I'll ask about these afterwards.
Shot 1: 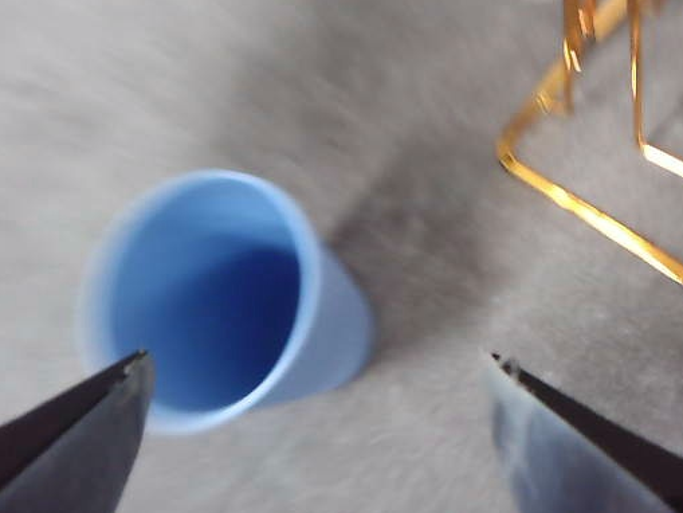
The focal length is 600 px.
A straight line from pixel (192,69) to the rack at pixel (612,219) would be 248 mm long.
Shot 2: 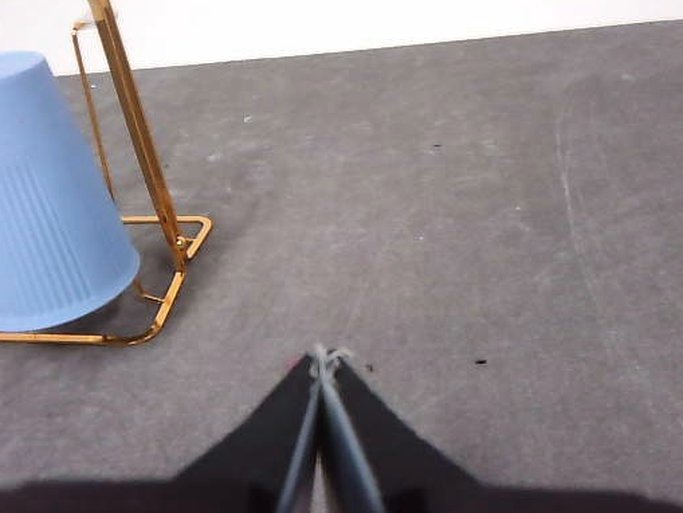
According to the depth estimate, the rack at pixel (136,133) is 314 mm from the camera.
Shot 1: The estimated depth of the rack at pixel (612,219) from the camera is 259 mm.
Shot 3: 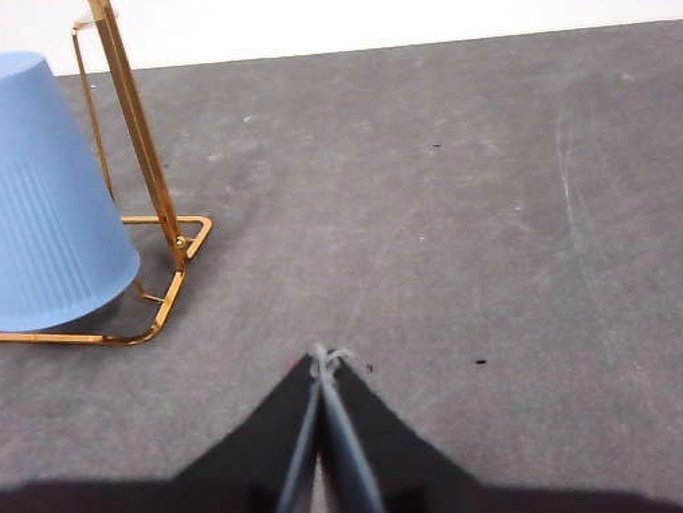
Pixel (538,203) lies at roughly 397 mm from the camera.
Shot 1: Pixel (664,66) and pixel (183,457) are 287 mm apart.
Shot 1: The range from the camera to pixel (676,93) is 264 mm.
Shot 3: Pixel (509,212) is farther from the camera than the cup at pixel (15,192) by 147 mm.
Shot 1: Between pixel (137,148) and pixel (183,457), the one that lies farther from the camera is pixel (137,148).
